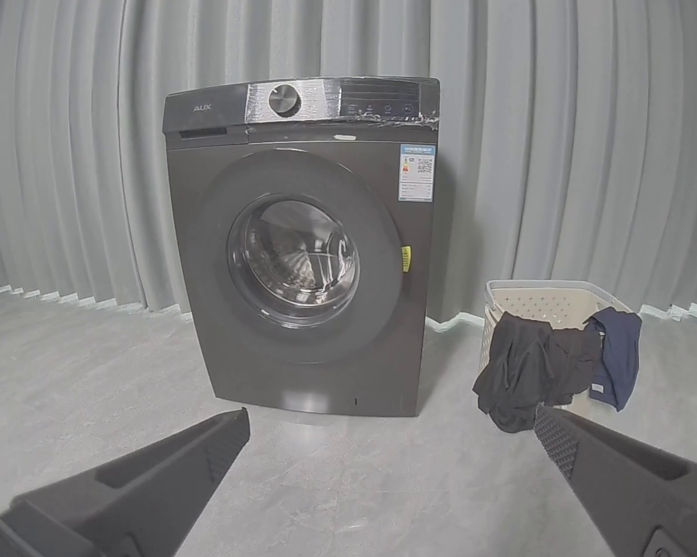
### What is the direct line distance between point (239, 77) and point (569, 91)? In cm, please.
123.6 cm.

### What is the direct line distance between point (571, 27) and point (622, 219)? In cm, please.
83.6 cm.

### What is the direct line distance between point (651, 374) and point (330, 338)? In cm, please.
120.4 cm.

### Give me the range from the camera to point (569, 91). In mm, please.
845 mm.

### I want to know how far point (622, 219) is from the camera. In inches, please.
39.8 in.

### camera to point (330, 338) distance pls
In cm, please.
69.4 cm.

